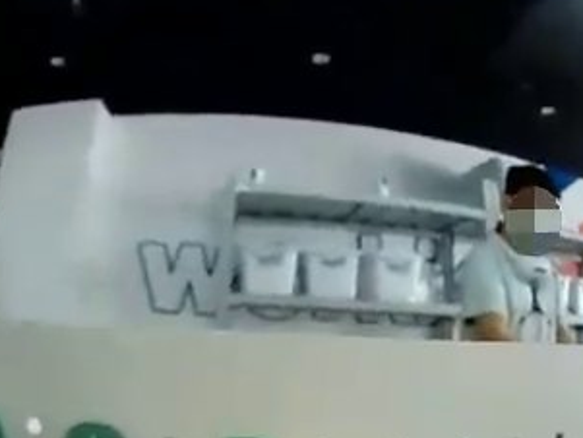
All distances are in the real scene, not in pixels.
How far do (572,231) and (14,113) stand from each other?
4062 mm

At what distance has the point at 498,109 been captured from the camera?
2618mm

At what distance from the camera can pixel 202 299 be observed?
2544mm

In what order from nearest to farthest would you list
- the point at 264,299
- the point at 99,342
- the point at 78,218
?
the point at 99,342 < the point at 264,299 < the point at 78,218

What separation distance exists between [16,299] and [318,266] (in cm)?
189.6

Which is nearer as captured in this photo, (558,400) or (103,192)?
(558,400)

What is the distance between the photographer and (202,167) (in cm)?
276.4

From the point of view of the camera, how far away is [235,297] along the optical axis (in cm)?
197.5

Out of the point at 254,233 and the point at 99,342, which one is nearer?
the point at 99,342

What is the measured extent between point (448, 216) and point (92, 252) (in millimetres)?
2277

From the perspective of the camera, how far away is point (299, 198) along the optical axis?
2.23 m

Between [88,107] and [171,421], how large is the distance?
295.5 centimetres

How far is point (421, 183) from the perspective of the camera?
2.89m

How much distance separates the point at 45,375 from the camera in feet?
0.37

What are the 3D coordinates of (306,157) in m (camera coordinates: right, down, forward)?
(0.111, -0.427, 2.846)

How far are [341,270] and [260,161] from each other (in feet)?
3.56

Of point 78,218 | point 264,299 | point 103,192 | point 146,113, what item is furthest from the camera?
point 146,113

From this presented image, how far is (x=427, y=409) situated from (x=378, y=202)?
7.178 feet

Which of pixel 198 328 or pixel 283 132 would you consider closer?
pixel 198 328

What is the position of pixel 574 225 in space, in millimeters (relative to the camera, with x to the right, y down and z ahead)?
(2530, -91, 3061)

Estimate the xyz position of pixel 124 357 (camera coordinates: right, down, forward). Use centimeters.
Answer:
(-5.4, 4.3, 11.9)

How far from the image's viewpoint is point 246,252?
1995mm

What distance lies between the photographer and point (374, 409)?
12.2 centimetres
